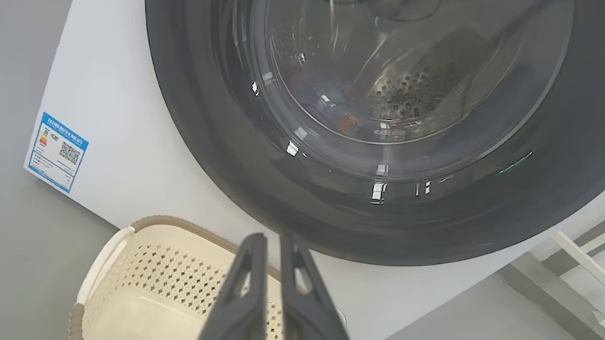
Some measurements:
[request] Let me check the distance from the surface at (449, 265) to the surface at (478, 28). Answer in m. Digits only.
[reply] 0.280
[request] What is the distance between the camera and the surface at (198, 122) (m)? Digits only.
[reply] 0.428
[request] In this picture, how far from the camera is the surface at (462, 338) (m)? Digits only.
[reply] 1.015
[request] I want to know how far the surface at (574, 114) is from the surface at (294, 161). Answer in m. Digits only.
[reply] 0.275
